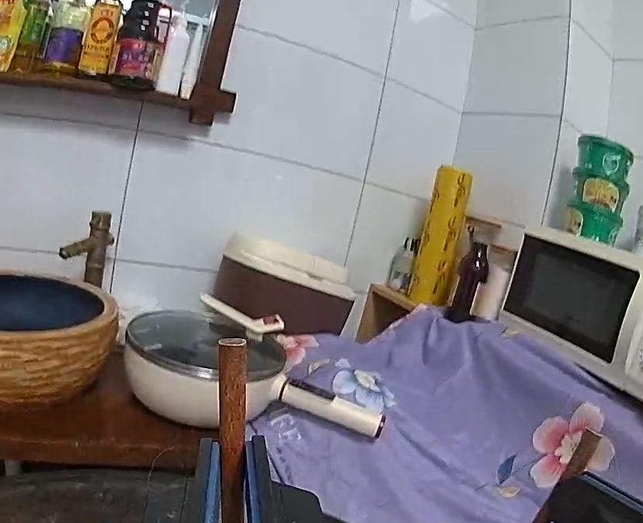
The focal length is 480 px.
Tell me whether the surface at column 588, row 215 is closer to the camera than the surface at column 434, row 259.
yep
Please tell me the depth of the surface at column 230, row 235 as seen from the camera. (in centimetres) Digits only.
113.2
Could you estimate how far the surface at column 584, row 485 is from the camera? (in centimetres) Digits only.
13.4
How far is the surface at column 479, row 164 beyond the surface at column 57, row 270 as seen from the camera? (in centimetres) Digits only.
35.6
Find the distance between the surface at column 230, row 235 and the surface at column 397, row 302. (in centimetres) Digits only.
46.5
